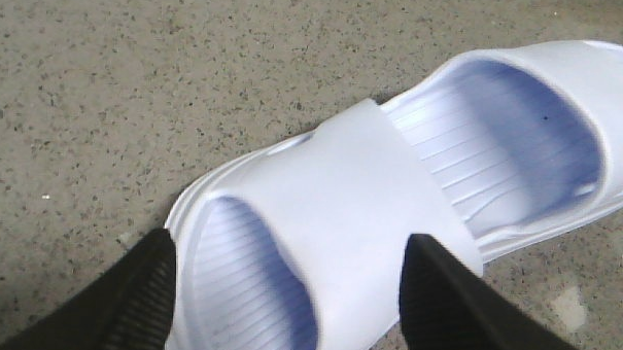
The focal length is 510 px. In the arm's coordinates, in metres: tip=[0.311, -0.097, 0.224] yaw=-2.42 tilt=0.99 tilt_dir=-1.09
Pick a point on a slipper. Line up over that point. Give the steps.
Slipper: pixel (495, 152)
Going straight down, the gripper lands at: (199, 337)
Offset right in the picture ≈ 0.136 m
Offset up in the picture ≈ 0.097 m
Picture right, in the arm's axes = (cos(yaw), sin(yaw)) = (cos(-2.42), sin(-2.42)) = (-0.751, -0.661)
Picture up, in the arm's axes = (-sin(yaw), cos(yaw)) = (0.661, -0.751)
Move = offset right × picture right + offset up × picture up = 0.136 × (-0.751, -0.661) + 0.097 × (0.661, -0.751) = (-0.038, -0.163) m
Target = tip + move = (0.311, -0.097) + (-0.038, -0.163) = (0.273, -0.260) m
Distance to move = √((-0.038)² + (-0.163)²) = 0.167 m
Lined up before moving (within 0.02 m)? 0.167 ≥ 0.02, so no
